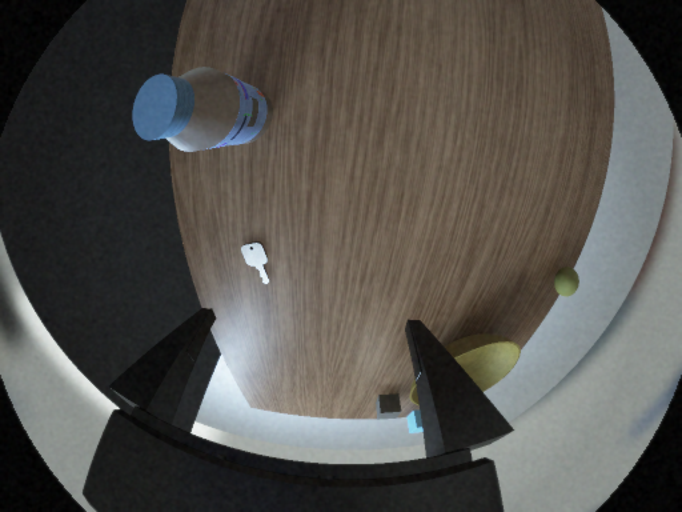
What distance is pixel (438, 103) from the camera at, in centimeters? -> 14.0 centimeters
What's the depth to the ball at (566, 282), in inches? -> 7.6 inches
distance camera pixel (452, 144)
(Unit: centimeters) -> 15.7 centimeters
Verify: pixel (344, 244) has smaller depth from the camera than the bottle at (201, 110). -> no
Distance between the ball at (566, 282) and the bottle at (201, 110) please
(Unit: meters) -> 0.401 meters
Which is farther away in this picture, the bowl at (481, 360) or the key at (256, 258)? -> the bowl
